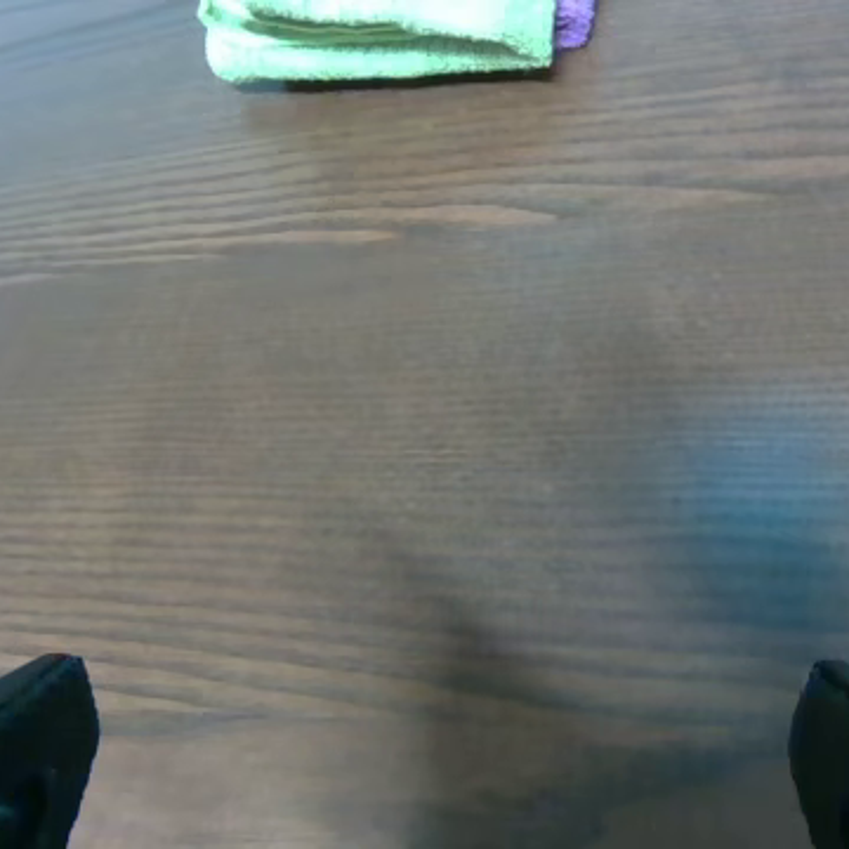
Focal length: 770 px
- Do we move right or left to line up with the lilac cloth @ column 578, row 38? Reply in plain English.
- To bring the tool in line with the lilac cloth @ column 578, row 38, nudge it right.
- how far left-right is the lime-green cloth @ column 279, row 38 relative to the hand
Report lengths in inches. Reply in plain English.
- The left/right displacement of the lime-green cloth @ column 279, row 38 relative to the tool tip is 2.8in left.
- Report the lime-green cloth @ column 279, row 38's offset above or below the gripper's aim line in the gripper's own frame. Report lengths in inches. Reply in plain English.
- In the gripper frame, the vertical correction needed to align with the lime-green cloth @ column 279, row 38 is 3.1in up.
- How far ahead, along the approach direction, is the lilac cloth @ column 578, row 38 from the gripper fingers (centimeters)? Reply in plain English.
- Only counting the approach direction, the lilac cloth @ column 578, row 38 is forward of the fingertip plane by 31.1cm.
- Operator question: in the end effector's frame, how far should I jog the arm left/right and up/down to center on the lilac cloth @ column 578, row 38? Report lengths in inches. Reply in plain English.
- To line the gripper up with the lilac cloth @ column 578, row 38 in its own frame, it should move 2.5in right and 3.0in up.
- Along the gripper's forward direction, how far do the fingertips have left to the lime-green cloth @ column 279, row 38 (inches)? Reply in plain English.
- The forward distance from the fingertips along the tool axis to the lime-green cloth @ column 279, row 38 is 12.4in.
